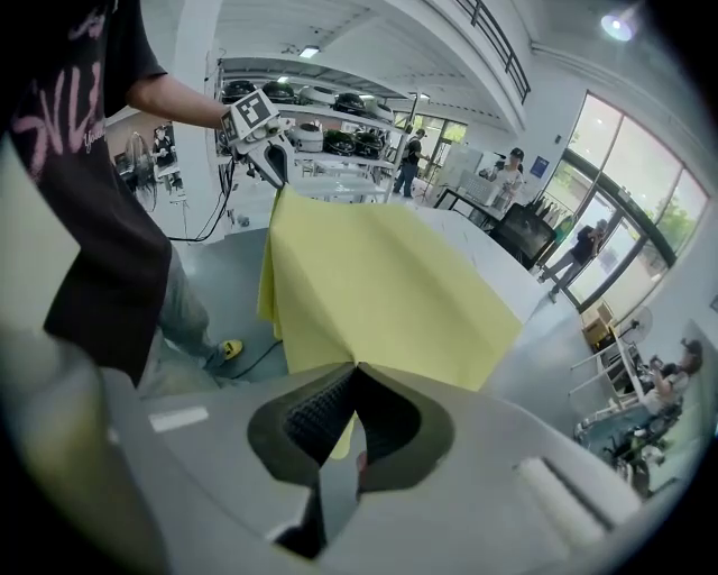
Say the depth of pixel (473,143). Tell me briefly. Roughly 304 cm from the viewpoint.
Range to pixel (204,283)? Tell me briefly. I'd say 104 cm.
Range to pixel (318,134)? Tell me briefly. Roughly 129 cm from the viewpoint.
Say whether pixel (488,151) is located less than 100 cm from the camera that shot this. No
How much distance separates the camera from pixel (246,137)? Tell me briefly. It's 22 cm away.
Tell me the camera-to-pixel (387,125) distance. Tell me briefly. Close to 139 cm.
